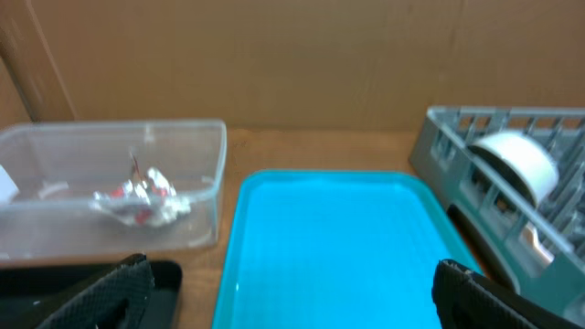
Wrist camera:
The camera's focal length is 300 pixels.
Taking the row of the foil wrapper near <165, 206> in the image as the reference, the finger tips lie below it.
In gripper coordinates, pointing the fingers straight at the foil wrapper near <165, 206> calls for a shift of 14.0 cm to the left and 11.3 cm down.
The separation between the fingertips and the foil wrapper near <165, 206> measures 27.0 cm.
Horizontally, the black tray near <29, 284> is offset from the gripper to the left.
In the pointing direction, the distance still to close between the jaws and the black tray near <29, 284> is 15.5 cm.
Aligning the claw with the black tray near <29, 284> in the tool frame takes 28.2 cm to the left and 18.1 cm down.
